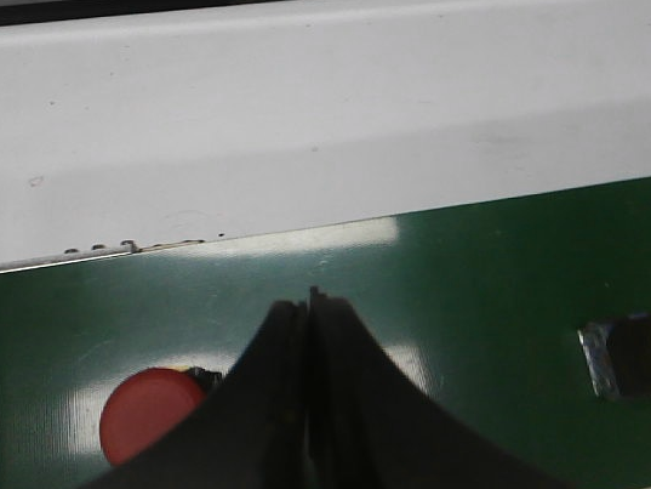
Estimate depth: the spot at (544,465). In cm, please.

28.1 centimetres

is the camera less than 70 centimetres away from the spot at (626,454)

yes

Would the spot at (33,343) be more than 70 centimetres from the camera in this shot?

no

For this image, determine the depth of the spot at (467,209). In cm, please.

30.8 centimetres

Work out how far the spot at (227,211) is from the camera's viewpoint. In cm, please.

37.1 centimetres

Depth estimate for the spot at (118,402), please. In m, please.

0.227 metres

